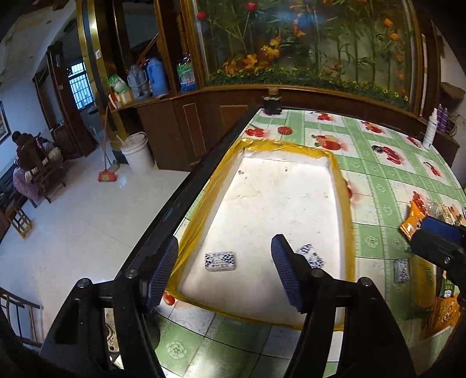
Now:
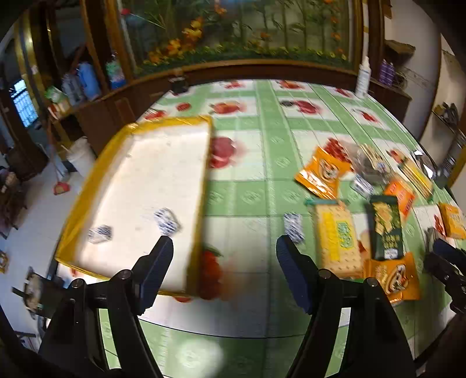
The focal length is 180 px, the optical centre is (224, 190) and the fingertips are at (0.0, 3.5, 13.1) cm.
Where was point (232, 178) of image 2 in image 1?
[354, 219]
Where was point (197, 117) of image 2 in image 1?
[317, 150]
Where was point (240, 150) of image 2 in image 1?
[355, 192]
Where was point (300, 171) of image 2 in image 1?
[403, 223]
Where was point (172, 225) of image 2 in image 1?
[321, 263]
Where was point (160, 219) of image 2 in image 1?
[307, 254]
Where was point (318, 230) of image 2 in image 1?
[415, 273]
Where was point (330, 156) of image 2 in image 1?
[418, 210]
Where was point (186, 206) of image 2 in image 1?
[325, 243]
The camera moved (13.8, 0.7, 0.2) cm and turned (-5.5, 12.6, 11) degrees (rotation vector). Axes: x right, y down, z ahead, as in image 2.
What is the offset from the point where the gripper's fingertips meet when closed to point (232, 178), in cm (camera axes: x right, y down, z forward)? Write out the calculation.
Match in image 1: (354, 219)
Lens distortion: too large to triangulate
Estimated depth ≈ 25.1 cm
Right of the camera = (x - centre x) × depth / focal length = (232 - 224) × 25.1 / 180 = 1.1 cm
Down from the camera = (y - centre y) × depth / focal length = (178 - 190) × 25.1 / 180 = -1.7 cm
Offset = (right, down, depth) - fingertips = (1.1, -1.7, 25.1) - (0.0, 3.5, 13.1) = (1.1, -5.2, 12.0) cm
Is that point where the fingertips would close? no
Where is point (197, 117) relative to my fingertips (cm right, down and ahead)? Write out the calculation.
Match in image 1: (317, 150)
Lens distortion: too large to triangulate
Estimated depth ≈ 31.3 cm
Right of the camera ≈ -4.9 cm
Down from the camera ≈ -13.6 cm
Offset = (right, down, depth) - fingertips = (-4.9, -13.6, 31.3) - (0.0, 3.5, 13.1) = (-4.9, -17.1, 18.2) cm
Is that point where the fingertips would close? no
